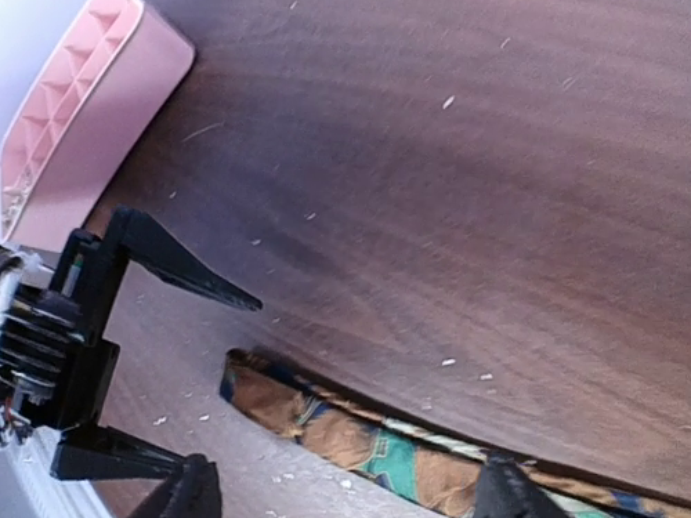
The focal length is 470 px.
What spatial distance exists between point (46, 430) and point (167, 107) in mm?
390

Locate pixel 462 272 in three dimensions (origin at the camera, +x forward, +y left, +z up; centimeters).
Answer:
(24.1, -6.1, -0.8)

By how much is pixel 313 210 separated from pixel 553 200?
0.151 m

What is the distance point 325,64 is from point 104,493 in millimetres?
424

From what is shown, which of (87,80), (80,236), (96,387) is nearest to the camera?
(80,236)

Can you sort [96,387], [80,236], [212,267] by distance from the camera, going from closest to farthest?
[80,236]
[96,387]
[212,267]

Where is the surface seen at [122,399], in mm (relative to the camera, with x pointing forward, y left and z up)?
(370, 195, -127)

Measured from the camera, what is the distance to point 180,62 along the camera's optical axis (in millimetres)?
420

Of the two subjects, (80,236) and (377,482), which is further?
(377,482)

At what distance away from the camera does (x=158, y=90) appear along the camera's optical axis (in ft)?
1.396

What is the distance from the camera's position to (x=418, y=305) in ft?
0.821

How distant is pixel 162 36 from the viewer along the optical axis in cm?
39.1

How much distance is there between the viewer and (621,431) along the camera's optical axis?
0.180m

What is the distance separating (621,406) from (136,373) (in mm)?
358

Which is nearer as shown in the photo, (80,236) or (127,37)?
(80,236)

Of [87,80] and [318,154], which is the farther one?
[87,80]

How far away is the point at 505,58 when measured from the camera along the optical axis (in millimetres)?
254

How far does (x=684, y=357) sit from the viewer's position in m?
0.172

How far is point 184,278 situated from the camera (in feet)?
0.724

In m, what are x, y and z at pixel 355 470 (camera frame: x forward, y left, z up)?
(0.233, -0.006, -0.113)

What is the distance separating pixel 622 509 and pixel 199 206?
1.161ft

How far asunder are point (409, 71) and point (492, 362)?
19.0cm

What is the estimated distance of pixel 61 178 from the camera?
418 millimetres
